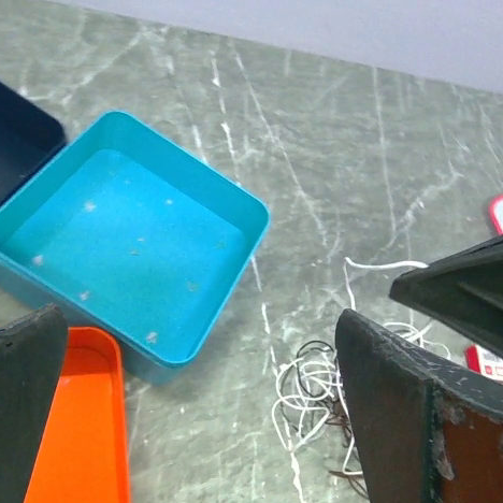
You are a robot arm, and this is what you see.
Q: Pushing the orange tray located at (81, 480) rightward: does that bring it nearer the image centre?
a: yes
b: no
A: a
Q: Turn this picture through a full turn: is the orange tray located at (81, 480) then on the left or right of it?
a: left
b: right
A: a
